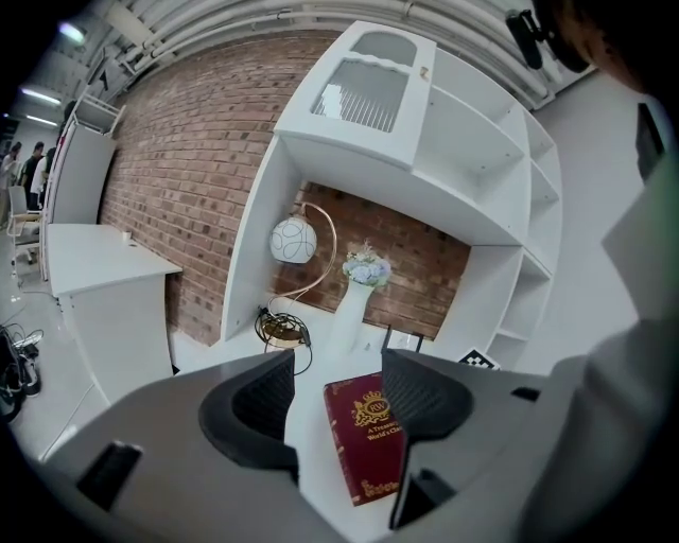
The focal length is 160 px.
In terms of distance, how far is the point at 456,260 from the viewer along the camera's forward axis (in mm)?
615

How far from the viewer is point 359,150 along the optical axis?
272 mm

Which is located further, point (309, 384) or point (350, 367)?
point (350, 367)

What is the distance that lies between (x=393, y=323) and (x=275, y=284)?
1.735 feet

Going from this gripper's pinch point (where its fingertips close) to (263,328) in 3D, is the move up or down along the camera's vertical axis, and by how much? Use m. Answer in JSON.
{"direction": "down", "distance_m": 0.123}

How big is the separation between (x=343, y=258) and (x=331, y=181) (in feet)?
0.92

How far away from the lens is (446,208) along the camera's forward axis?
0.36m

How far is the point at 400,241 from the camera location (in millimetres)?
610

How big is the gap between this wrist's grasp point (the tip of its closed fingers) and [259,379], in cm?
6.8

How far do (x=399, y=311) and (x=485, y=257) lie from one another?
0.39 m

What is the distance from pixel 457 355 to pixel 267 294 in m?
0.71

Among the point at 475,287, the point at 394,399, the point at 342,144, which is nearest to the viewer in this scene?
the point at 394,399

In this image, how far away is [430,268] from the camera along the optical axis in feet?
2.04

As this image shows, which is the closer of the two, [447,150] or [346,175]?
[346,175]

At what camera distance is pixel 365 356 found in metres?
0.50

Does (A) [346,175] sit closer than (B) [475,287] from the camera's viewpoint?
Yes

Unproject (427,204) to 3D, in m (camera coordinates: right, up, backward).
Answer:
(0.246, 0.186, -0.394)

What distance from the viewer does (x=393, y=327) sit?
1.877 feet

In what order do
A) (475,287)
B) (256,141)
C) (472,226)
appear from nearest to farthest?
(472,226) → (475,287) → (256,141)

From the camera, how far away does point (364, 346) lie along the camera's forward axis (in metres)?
0.55

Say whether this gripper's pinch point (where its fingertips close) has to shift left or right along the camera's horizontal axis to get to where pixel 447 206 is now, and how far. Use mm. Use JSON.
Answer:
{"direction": "right", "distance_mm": 273}

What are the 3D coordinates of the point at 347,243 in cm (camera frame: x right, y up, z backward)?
(3.4, 10.7, -61.3)

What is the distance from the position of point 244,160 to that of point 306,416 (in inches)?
36.29

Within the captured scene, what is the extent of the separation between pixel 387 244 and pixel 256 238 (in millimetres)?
468

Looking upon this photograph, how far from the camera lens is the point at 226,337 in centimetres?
35.3

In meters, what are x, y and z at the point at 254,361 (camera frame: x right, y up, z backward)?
(-0.042, -0.045, -0.068)

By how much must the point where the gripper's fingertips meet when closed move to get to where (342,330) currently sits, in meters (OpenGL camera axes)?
(0.002, -0.121, -0.342)
